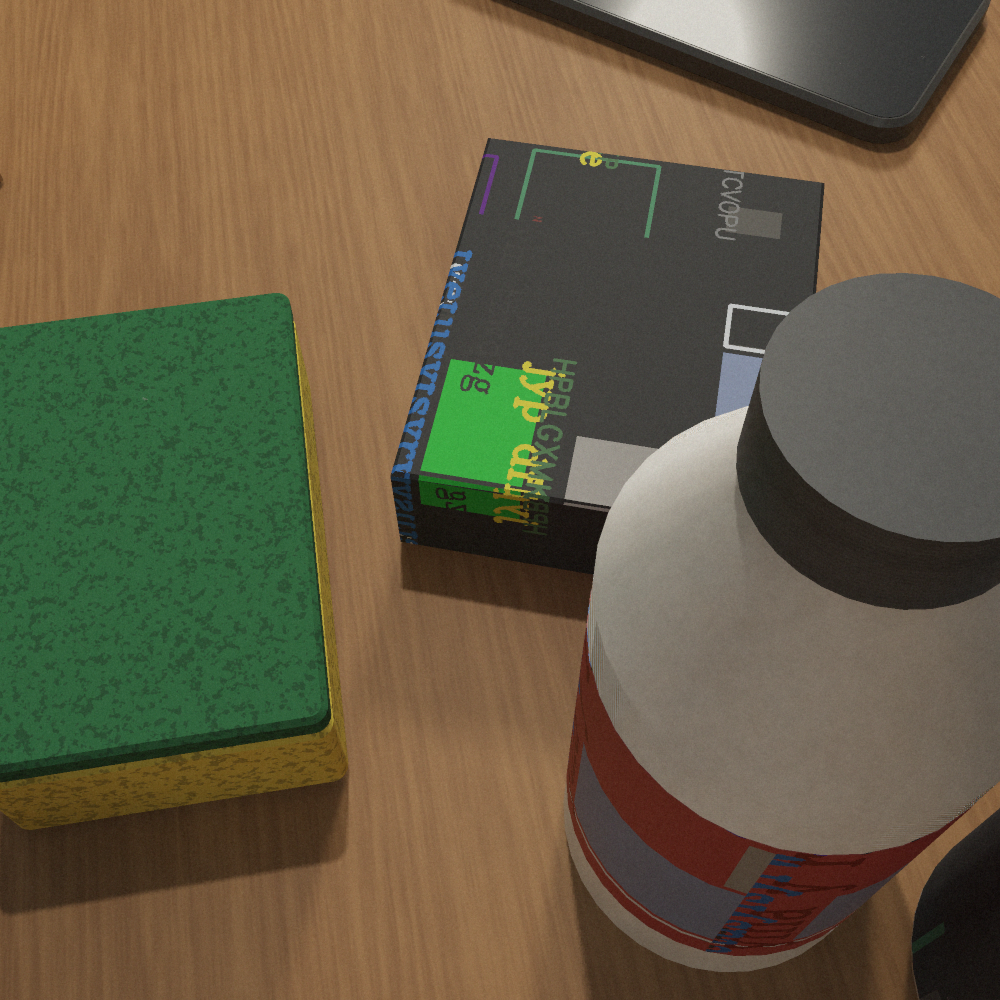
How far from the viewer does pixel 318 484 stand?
0.810ft

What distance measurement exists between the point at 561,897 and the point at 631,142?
0.625ft

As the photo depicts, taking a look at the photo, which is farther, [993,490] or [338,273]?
[338,273]

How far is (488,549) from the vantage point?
0.792ft

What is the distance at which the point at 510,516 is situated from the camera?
22.8 centimetres

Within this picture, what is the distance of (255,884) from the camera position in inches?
8.31

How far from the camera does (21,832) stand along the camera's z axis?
0.216 meters

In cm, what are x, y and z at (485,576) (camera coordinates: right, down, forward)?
(-0.3, 1.6, 24.3)

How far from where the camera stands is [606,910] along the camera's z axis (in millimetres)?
206

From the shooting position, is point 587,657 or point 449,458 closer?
point 587,657

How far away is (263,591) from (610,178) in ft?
0.403

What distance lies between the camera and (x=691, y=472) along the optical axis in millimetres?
133

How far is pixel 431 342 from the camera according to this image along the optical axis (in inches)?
9.44

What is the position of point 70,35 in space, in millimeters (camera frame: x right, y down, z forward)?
(-119, -129, 330)

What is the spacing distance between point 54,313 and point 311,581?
0.384 ft

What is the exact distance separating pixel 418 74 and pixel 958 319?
0.239 m

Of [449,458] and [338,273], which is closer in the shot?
[449,458]
